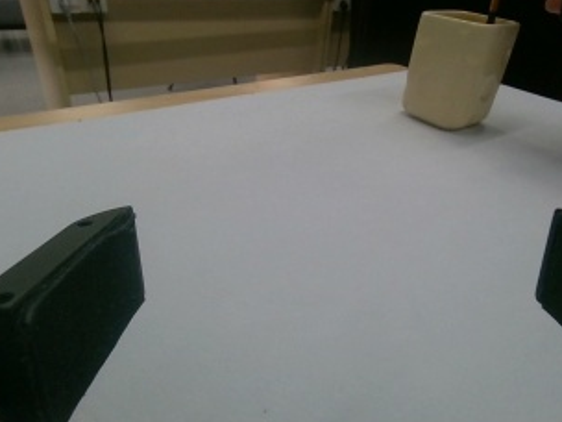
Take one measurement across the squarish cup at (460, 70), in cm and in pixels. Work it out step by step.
Physical size ≈ 9.7 cm
Endpoints: (411, 58), (499, 80)
Size in the image = sqrt((499 - 411)^2 + (80 - 58)^2) = 91 px
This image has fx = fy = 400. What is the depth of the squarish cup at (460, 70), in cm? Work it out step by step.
Distance from the camera = focal length * physical size / size in the image = 400 * 9.7 / 91 = 42.6 cm
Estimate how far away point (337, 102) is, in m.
0.50
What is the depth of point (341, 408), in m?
0.17
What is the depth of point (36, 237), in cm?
24.1
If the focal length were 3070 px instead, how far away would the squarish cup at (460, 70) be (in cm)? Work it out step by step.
Distance from the camera = focal length * physical size / size in the image = 3070 * 9.7 / 91 = 327.2 cm
